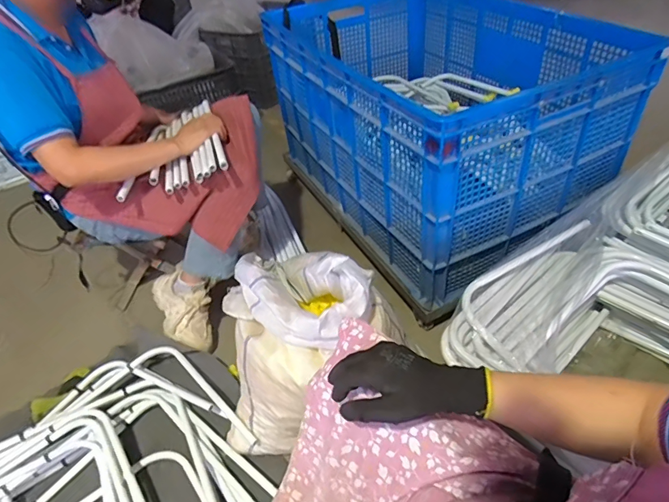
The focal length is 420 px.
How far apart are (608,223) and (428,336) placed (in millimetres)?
543

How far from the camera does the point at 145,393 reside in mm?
1080

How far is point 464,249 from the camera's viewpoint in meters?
1.068

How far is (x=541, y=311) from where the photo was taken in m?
0.787

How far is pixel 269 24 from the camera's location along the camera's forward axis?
56.73 inches

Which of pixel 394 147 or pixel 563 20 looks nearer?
pixel 394 147

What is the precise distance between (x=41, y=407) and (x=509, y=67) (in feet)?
5.839

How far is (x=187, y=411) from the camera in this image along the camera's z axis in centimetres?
103.9

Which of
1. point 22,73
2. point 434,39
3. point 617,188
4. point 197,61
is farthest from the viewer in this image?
point 197,61

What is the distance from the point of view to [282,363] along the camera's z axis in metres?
0.788

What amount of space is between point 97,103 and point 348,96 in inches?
23.76

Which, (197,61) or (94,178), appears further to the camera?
(197,61)

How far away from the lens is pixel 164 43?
1826 mm

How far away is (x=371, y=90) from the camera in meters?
0.948

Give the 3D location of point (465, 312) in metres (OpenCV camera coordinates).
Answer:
(0.243, 0.113, 0.764)

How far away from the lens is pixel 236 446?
3.229 ft

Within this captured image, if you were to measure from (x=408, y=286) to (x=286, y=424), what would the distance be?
54.6cm

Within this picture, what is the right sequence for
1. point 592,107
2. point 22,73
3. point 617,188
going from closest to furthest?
point 22,73 < point 592,107 < point 617,188

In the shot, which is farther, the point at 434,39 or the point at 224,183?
the point at 434,39

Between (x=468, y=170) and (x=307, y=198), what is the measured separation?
1.036 metres

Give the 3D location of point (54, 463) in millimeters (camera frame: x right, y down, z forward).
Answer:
(-650, 496, 1005)

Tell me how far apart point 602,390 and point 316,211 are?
1.480m

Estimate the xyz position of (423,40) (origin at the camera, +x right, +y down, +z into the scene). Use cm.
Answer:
(38.0, -89.4, 180.2)
